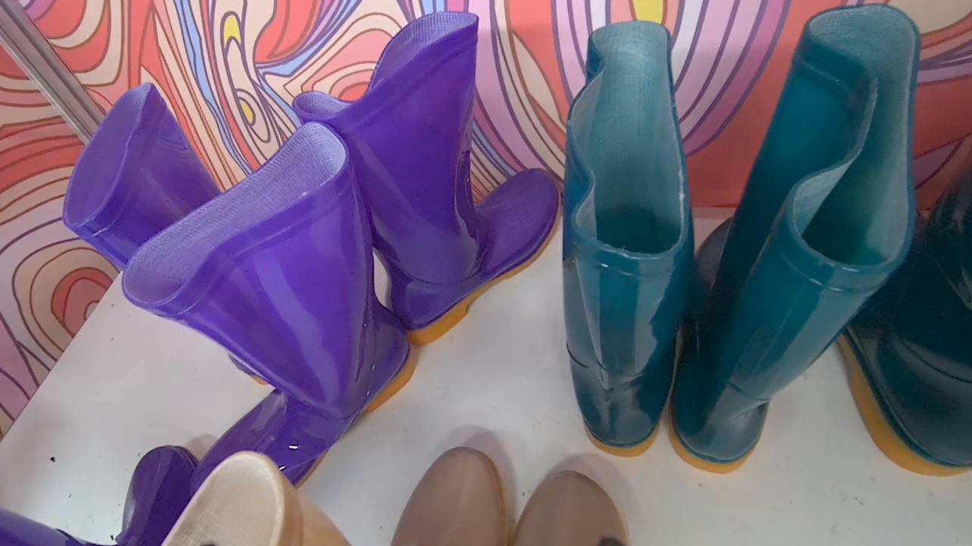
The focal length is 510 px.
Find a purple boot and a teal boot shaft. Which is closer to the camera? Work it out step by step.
Purple boot: at (448, 246), depth ≈ 45.5 cm
Teal boot shaft: at (626, 198), depth ≈ 23.3 cm
Comparison: 23.3 < 45.5
Answer: teal boot shaft
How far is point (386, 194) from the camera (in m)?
0.384
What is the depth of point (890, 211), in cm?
19.7
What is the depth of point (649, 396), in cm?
36.9
